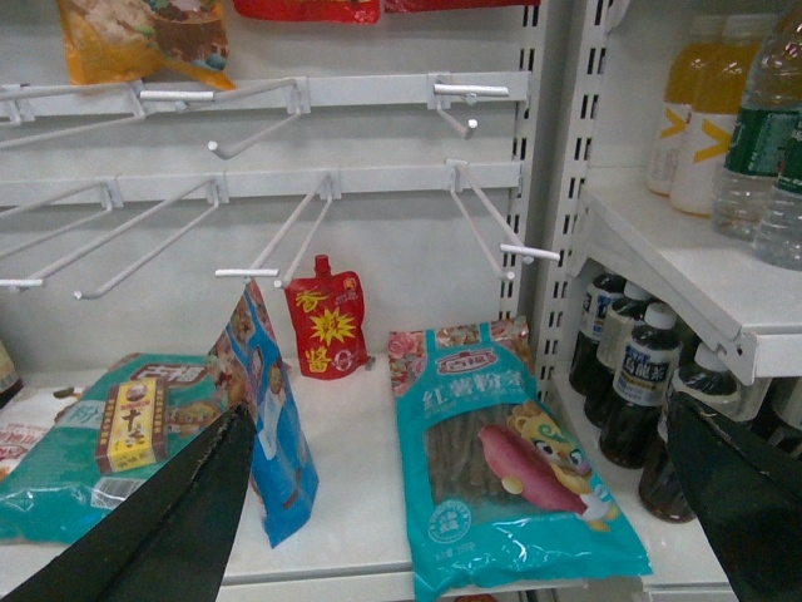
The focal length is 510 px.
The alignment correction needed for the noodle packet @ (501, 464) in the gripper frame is 8.2 cm to the right and 30.8 cm down.
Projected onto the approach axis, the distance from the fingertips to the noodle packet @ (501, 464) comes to 27.2 cm.
